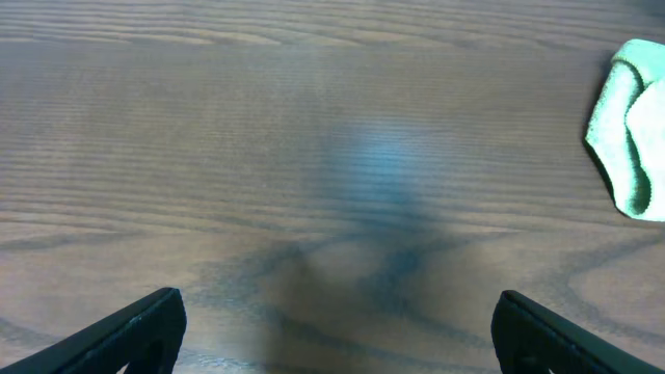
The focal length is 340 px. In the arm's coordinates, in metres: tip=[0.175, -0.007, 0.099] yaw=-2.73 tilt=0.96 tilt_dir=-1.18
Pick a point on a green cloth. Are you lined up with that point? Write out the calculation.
Green cloth: at (627, 125)
Spot straight below the gripper: (326, 339)
Error right in the image ~ 0.230 m
Error up in the image ~ 0.152 m
Image right, in the arm's axes = (cos(yaw), sin(yaw)) = (cos(-2.73), sin(-2.73)) = (-0.916, -0.400)
Image up, in the arm's axes = (-sin(yaw), cos(yaw)) = (0.400, -0.916)
Move = error right * image right + error up * image up = 0.230 * (-0.916, -0.400) + 0.152 * (0.400, -0.916) = (-0.150, -0.231) m
Goal = tip + move = (0.175, -0.007) + (-0.150, -0.231) = (0.025, -0.238) m
Length of the move = sqrt((-0.150)**2 + (-0.231)**2) = 0.275 m
Lined up (within 0.02 m)? 0.275 >= 0.02, so no
